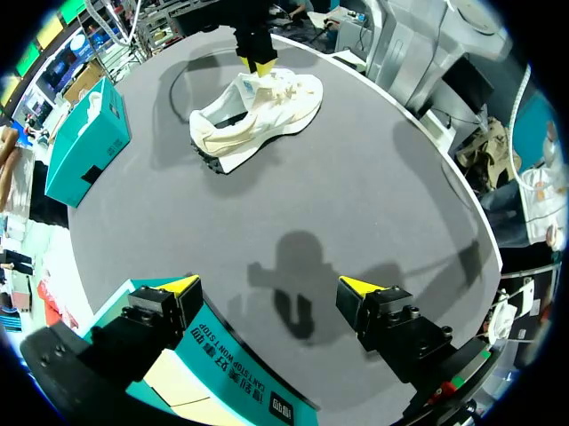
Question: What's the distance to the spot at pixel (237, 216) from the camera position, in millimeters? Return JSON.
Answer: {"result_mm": 305}

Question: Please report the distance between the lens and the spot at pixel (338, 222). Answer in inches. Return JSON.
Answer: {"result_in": 11.7}

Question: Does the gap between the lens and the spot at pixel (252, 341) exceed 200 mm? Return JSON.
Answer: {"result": true}

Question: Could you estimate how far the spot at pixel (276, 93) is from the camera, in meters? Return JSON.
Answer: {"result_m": 0.258}

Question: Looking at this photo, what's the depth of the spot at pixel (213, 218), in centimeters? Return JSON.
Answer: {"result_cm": 30.5}

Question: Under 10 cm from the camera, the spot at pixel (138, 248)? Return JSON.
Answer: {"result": false}

